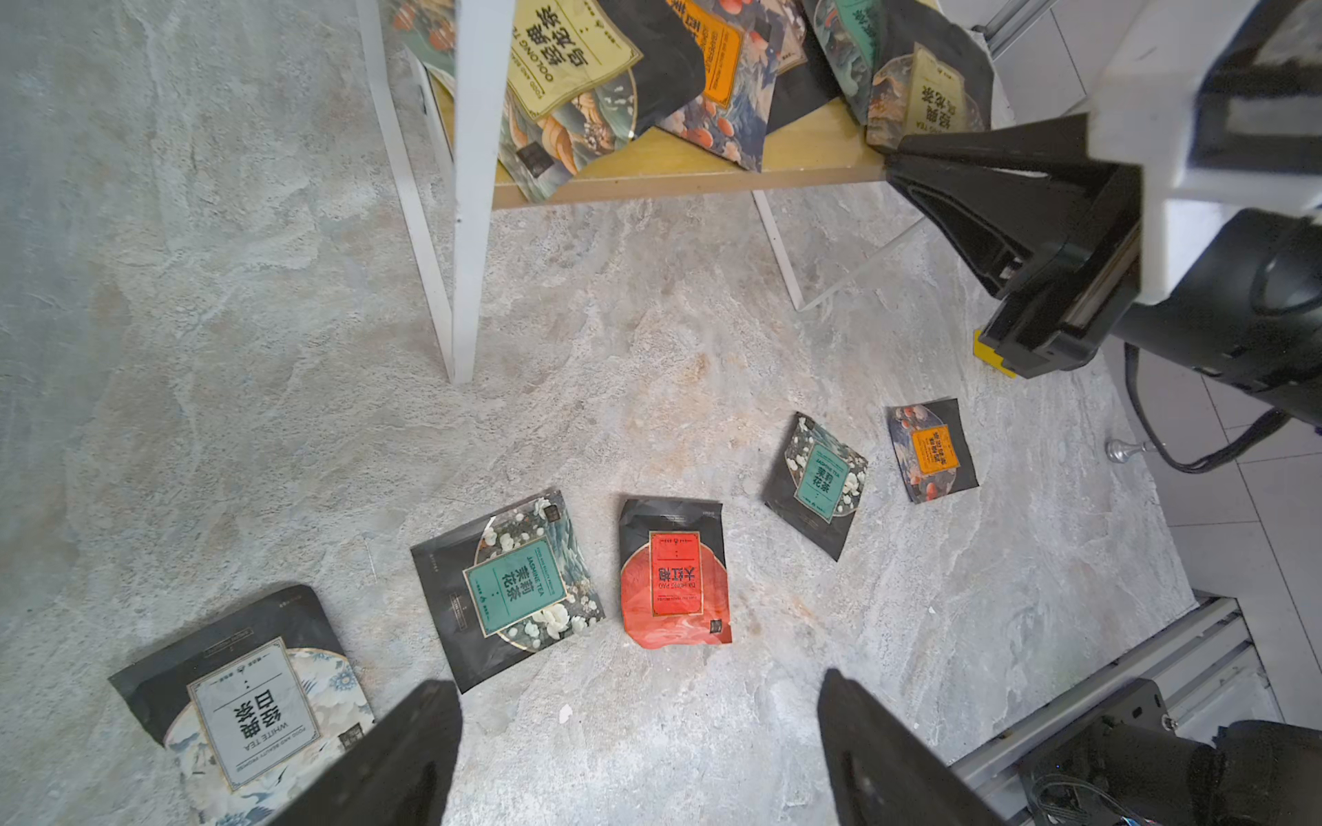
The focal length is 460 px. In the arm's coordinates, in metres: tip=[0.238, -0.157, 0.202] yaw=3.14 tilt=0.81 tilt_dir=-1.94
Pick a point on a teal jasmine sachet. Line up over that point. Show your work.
Teal jasmine sachet: at (511, 586)
Spot straight below the gripper: (525, 618)
Offset right in the picture ≈ -0.009 m
Offset up in the picture ≈ 0.016 m
Picture right, in the arm's axes = (cos(yaw), sin(yaw)) = (cos(3.14), sin(3.14)) = (-1.000, 0.002)
Picture up, in the arm's axes = (-sin(yaw), cos(yaw)) = (-0.002, -1.000)
Move = offset right · picture right + offset up · picture up = -0.009 · (-1.000, 0.002) + 0.016 · (-0.002, -1.000) = (0.009, -0.016) m
Target = tip + move = (0.238, -0.157) + (0.009, -0.016) = (0.247, -0.173) m
Distance to move = √(0.009² + (-0.016)²) = 0.018 m
Lined up before moving (within 0.02 m)? 0.018 < 0.02, so yes
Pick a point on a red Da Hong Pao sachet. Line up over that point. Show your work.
Red Da Hong Pao sachet: at (677, 573)
Spot straight below the gripper: (525, 618)
Offset right in the picture ≈ 0.094 m
Offset up in the picture ≈ 0.022 m
Picture right, in the arm's axes = (cos(yaw), sin(yaw)) = (cos(3.14), sin(3.14)) = (-1.000, 0.002)
Picture up, in the arm's axes = (-sin(yaw), cos(yaw)) = (-0.002, -1.000)
Move = offset right · picture right + offset up · picture up = 0.094 · (-1.000, 0.002) + 0.022 · (-0.002, -1.000) = (-0.094, -0.022) m
Target = tip + move = (0.238, -0.157) + (-0.094, -0.022) = (0.144, -0.179) m
Distance to move = √((-0.094)² + (-0.022)²) = 0.097 m
Lined up before moving (within 0.02 m)? 0.097 ≥ 0.02, so no
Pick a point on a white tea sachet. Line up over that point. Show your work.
White tea sachet: at (250, 707)
Spot straight below the gripper: (525, 618)
Offset right in the picture ≈ -0.124 m
Offset up in the picture ≈ -0.033 m
Picture right, in the arm's axes = (cos(yaw), sin(yaw)) = (cos(3.14), sin(3.14)) = (-1.000, 0.002)
Picture up, in the arm's axes = (-sin(yaw), cos(yaw)) = (-0.002, -1.000)
Move = offset right · picture right + offset up · picture up = -0.124 · (-1.000, 0.002) + (-0.033) · (-0.002, -1.000) = (0.124, 0.033) m
Target = tip + move = (0.238, -0.157) + (0.124, 0.033) = (0.362, -0.124) m
Distance to move = √(0.124² + 0.033²) = 0.128 m
Lined up before moving (within 0.02 m)? 0.128 ≥ 0.02, so no
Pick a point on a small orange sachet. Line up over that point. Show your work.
Small orange sachet: at (931, 450)
Spot straight below the gripper: (525, 618)
Offset right in the picture ≈ 0.344 m
Offset up in the picture ≈ 0.120 m
Picture right, in the arm's axes = (cos(yaw), sin(yaw)) = (cos(3.14), sin(3.14)) = (-1.000, 0.002)
Picture up, in the arm's axes = (-sin(yaw), cos(yaw)) = (-0.002, -1.000)
Move = offset right · picture right + offset up · picture up = 0.344 · (-1.000, 0.002) + 0.120 · (-0.002, -1.000) = (-0.344, -0.119) m
Target = tip + move = (0.238, -0.157) + (-0.344, -0.119) = (-0.106, -0.276) m
Distance to move = √((-0.344)² + (-0.119)²) = 0.364 m
Lined up before moving (within 0.02 m)? 0.364 ≥ 0.02, so no
